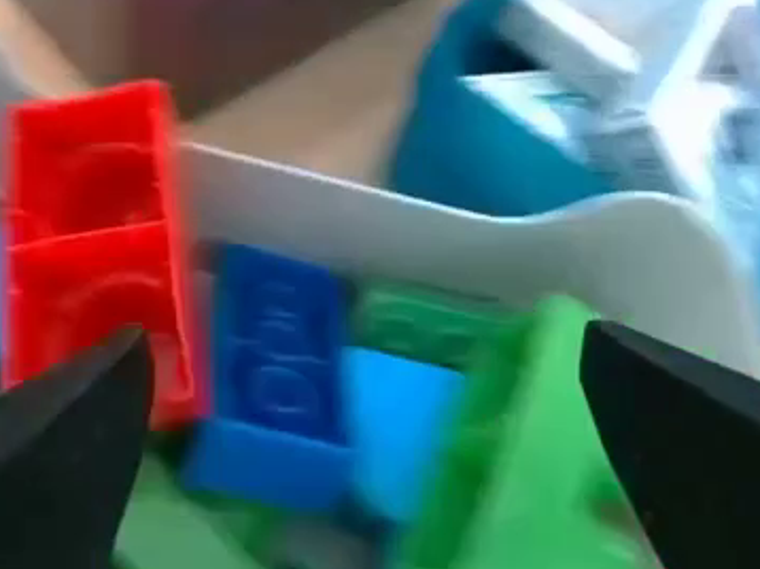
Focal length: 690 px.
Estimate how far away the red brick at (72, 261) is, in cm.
12.2
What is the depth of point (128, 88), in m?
0.138
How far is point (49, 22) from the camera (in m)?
0.215
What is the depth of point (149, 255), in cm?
13.0
